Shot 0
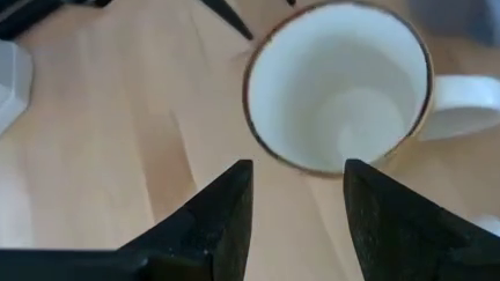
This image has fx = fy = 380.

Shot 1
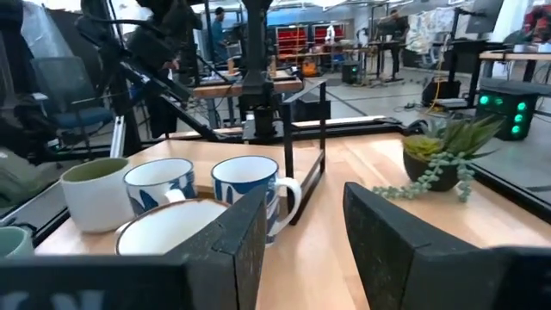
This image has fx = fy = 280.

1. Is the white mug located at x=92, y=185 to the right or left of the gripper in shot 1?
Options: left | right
left
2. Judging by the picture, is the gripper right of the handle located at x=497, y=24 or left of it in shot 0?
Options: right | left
left
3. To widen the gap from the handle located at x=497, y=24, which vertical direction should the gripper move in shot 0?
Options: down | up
down
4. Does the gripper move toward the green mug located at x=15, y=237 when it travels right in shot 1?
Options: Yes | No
No
